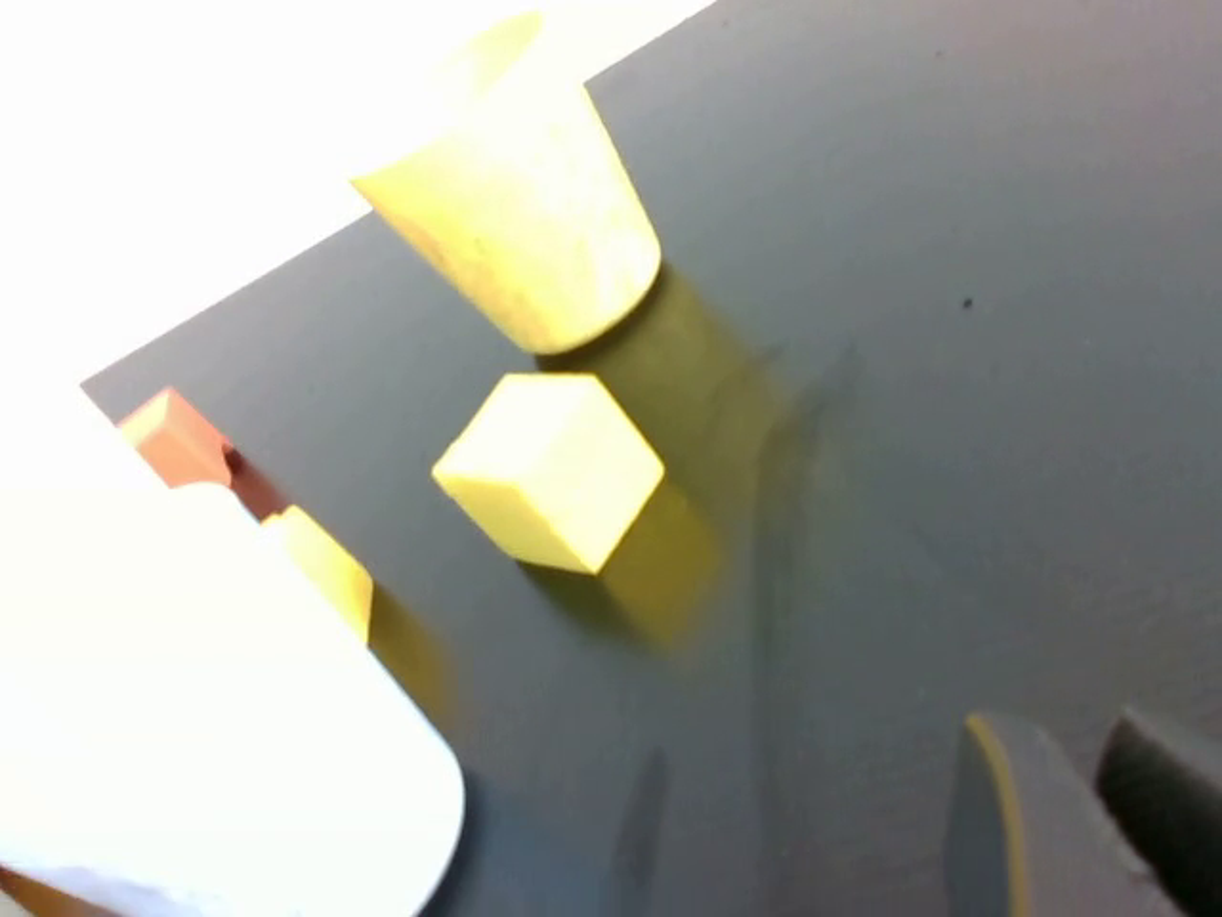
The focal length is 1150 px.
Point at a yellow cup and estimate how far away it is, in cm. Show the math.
Position in the image: (516, 199)
Opposite edges: (448, 276), (601, 122)
Size in pixels = √((601 - 448)² + (276 - 122)²) = 217 px
Physical size ≈ 5.8 cm
Depth = focal length · physical size / size in pixels = 1150 · 5.8 / 217 = 30.7 cm
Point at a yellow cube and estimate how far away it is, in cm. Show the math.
Position in the image: (554, 472)
Opposite edges: (479, 410), (629, 525)
Size in pixels = √((629 - 479)² + (525 - 410)²) = 189 px
Physical size ≈ 4.2 cm
Depth = focal length · physical size / size in pixels = 1150 · 4.2 / 189 = 25.6 cm
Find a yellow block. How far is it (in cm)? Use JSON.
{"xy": [316, 553], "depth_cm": 28.9}
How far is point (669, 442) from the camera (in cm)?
26.7
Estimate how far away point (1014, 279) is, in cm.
23.8
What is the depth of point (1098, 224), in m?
0.235
